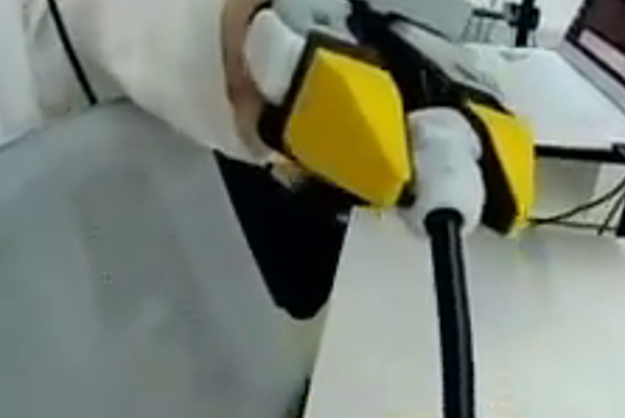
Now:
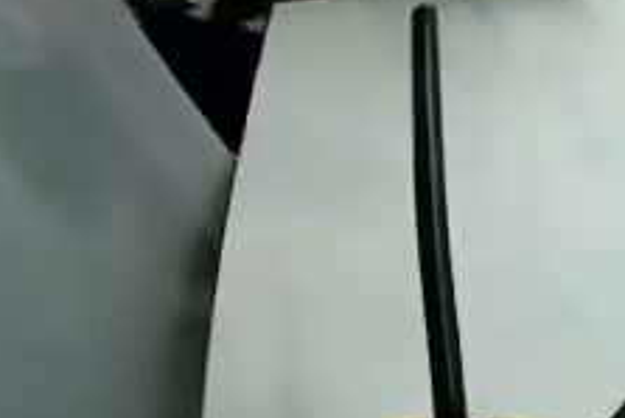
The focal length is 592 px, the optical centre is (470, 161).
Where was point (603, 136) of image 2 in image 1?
out of view
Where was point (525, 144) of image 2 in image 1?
[563, 414]
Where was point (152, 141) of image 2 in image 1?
[250, 356]
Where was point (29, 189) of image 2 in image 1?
[153, 398]
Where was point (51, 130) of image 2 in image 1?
[175, 347]
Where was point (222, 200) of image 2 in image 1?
[296, 408]
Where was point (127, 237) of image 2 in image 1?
out of view
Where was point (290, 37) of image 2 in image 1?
[367, 250]
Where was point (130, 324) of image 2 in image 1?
out of view
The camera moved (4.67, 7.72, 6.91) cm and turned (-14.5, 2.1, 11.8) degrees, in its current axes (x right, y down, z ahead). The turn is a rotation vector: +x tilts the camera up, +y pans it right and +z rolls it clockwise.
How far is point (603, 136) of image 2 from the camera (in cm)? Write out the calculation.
Match in image 1: out of view, so can't triangulate
Depth by eye ≈ 39.8 cm
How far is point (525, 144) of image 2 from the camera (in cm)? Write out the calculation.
Match in image 1: (563, 414)
Lens distortion: too large to triangulate
Depth by eye ≈ 38.8 cm
